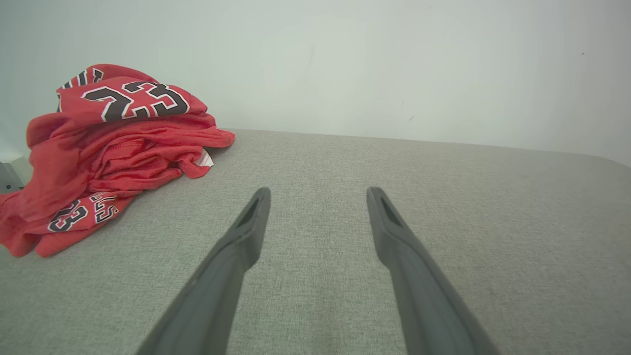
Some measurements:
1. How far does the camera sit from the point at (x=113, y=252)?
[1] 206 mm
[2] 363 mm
[1]
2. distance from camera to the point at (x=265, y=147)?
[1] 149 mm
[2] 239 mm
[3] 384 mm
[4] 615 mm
[3]
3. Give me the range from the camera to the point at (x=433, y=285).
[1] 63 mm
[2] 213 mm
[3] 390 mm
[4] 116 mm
[1]
